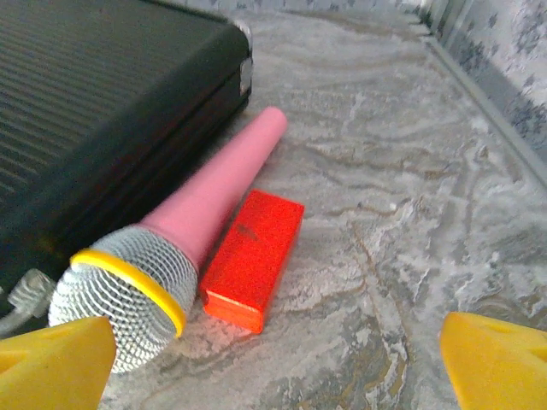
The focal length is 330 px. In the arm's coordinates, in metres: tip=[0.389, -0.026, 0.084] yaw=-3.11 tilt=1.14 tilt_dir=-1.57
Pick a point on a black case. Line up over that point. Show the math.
Black case: at (94, 111)
Spot straight below the gripper: (269, 384)
Offset right in the image ≈ -0.079 m
Offset up in the image ≈ 0.096 m
Image right, in the arm's axes = (cos(yaw), sin(yaw)) = (cos(-3.11), sin(-3.11)) = (-1.000, -0.032)
Image up, in the arm's axes = (-sin(yaw), cos(yaw)) = (0.032, -1.000)
Move = offset right × image right + offset up × image up = -0.079 × (-1.000, -0.032) + 0.096 × (0.032, -1.000) = (0.082, -0.093) m
New position = tip + move = (0.389, -0.026) + (0.082, -0.093) = (0.471, -0.119) m
Length of the move = √(0.082² + (-0.093)²) = 0.124 m
Lined up before moving (within 0.02 m)? 0.124 ≥ 0.02, so no
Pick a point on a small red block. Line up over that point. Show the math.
Small red block: at (255, 256)
Spot straight below the gripper: (269, 384)
Offset right in the image ≈ -0.007 m
Offset up in the image ≈ 0.046 m
Image right, in the arm's axes = (cos(yaw), sin(yaw)) = (cos(-3.11), sin(-3.11)) = (-1.000, -0.032)
Image up, in the arm's axes = (-sin(yaw), cos(yaw)) = (0.032, -1.000)
Move = offset right × image right + offset up × image up = -0.007 × (-1.000, -0.032) + 0.046 × (0.032, -1.000) = (0.008, -0.046) m
New position = tip + move = (0.389, -0.026) + (0.008, -0.046) = (0.397, -0.072) m
Length of the move = √(0.008² + (-0.046)²) = 0.047 m
Lined up before moving (within 0.02 m)? 0.047 ≥ 0.02, so no
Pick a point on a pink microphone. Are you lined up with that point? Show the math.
Pink microphone: at (201, 209)
Spot straight below the gripper: (269, 384)
Offset right in the image ≈ -0.034 m
Offset up in the image ≈ 0.070 m
Image right, in the arm's axes = (cos(yaw), sin(yaw)) = (cos(-3.11), sin(-3.11)) = (-1.000, -0.032)
Image up, in the arm's axes = (-sin(yaw), cos(yaw)) = (0.032, -1.000)
Move = offset right × image right + offset up × image up = -0.034 × (-1.000, -0.032) + 0.070 × (0.032, -1.000) = (0.036, -0.069) m
New position = tip + move = (0.389, -0.026) + (0.036, -0.069) = (0.425, -0.095) m
Length of the move = √(0.036² + (-0.069)²) = 0.078 m
Lined up (within 0.02 m)? 0.078 ≥ 0.02, so no
